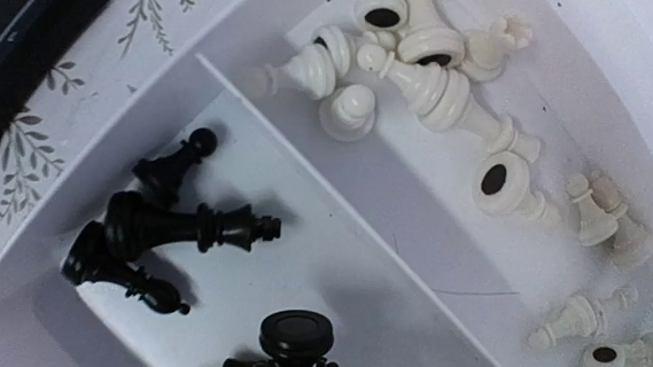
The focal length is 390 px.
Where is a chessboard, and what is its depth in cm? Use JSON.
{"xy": [7, 2], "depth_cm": 9.6}
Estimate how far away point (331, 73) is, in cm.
10.0
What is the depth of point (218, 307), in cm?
10.9
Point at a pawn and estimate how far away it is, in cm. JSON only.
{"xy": [163, 174], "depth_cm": 10.1}
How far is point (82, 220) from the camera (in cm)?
10.0
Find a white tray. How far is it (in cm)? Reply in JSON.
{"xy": [433, 289], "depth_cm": 11.0}
